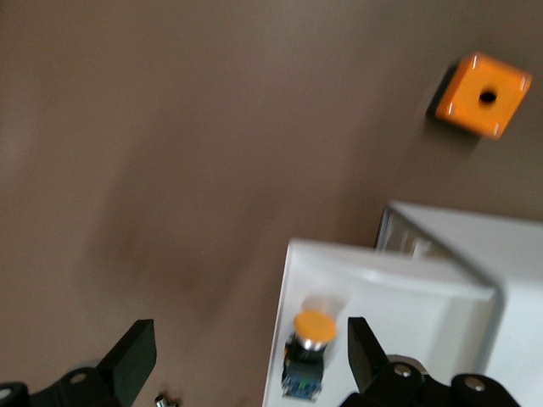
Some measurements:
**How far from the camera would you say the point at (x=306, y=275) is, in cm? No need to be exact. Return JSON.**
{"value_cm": 29}

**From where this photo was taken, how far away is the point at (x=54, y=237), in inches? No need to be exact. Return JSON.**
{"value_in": 21}

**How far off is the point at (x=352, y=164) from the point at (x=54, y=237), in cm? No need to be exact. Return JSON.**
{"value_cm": 50}

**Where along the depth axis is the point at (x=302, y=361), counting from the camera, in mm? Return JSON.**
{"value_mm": 299}

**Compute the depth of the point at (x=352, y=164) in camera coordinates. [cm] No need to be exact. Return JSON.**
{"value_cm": 49}

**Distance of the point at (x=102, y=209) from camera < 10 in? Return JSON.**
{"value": false}

